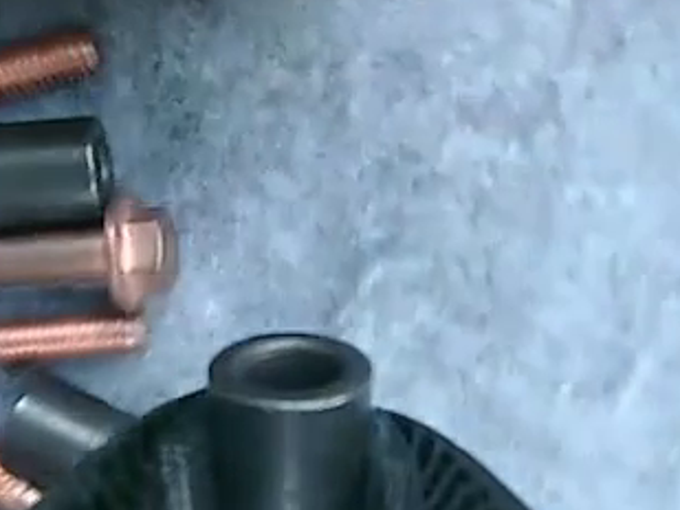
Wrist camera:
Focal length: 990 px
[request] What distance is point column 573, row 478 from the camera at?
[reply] 19.3 centimeters
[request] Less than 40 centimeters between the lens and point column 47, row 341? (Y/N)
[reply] Y
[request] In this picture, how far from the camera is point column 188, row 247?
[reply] 18.2 centimeters
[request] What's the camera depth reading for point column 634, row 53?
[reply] 18.0 centimeters
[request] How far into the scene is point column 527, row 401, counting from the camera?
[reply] 19.0 centimeters
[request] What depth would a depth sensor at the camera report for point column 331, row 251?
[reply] 18.4 centimeters
